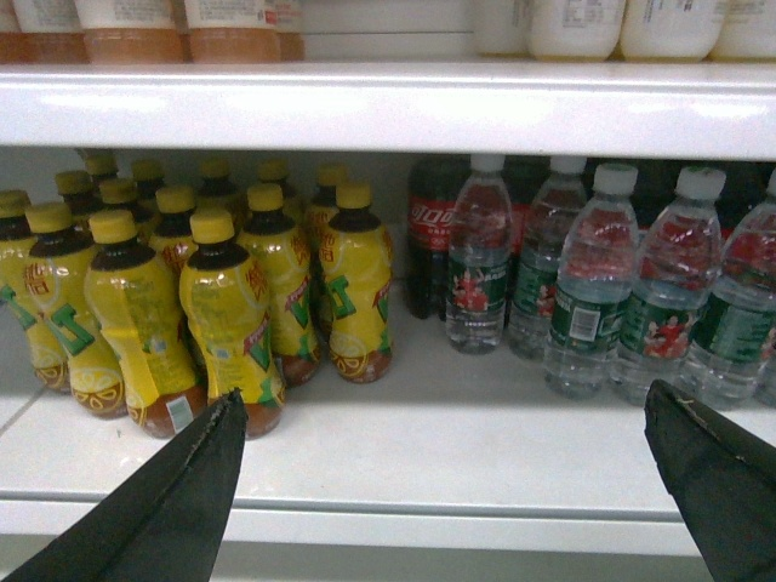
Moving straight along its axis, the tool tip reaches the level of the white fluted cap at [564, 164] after 15 inches.
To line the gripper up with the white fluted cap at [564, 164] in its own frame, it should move 6 inches right and 2 inches down.
